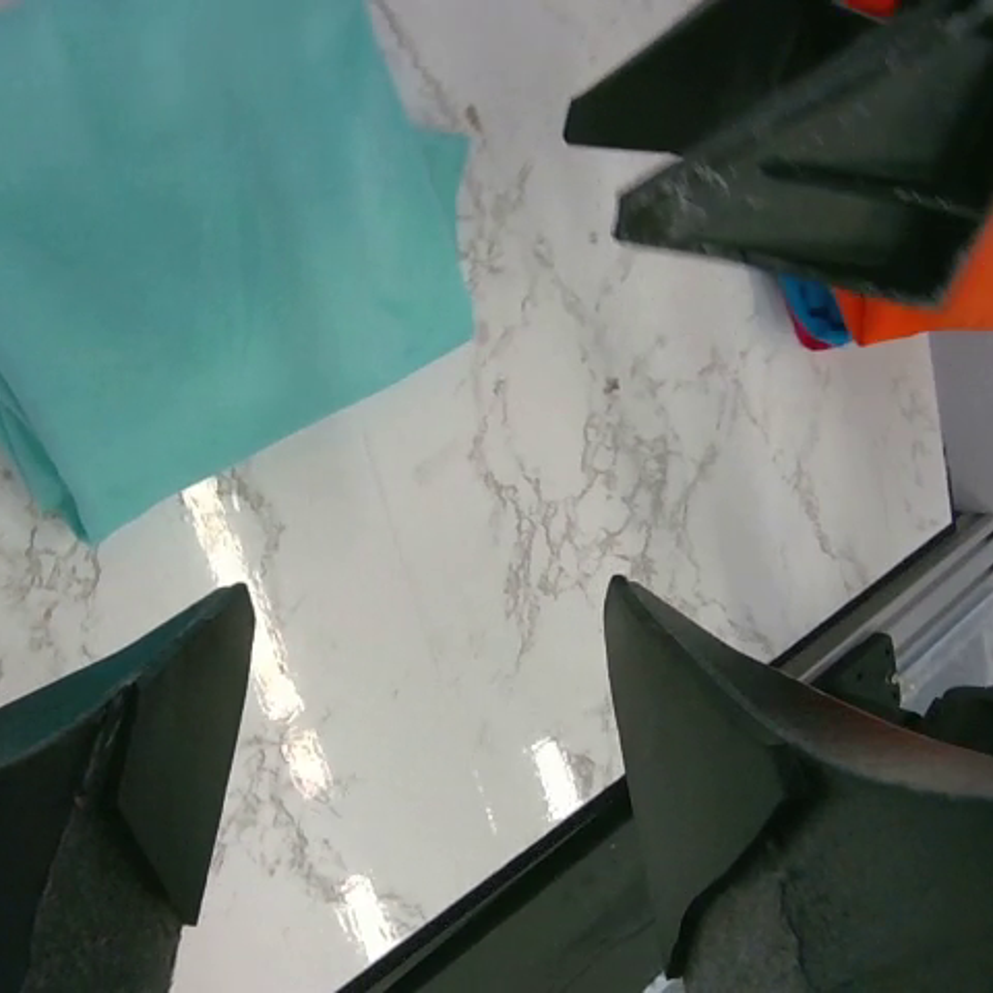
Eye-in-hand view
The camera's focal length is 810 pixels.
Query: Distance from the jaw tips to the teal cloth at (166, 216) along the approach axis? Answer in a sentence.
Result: Depth-wise, along the approach, the teal cloth at (166, 216) lies in front of the fingers by 18.6 cm.
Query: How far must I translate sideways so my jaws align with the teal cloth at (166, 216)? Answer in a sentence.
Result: The TCP must translate sideways to align with the teal cloth at (166, 216), by 9.5 cm to the left.
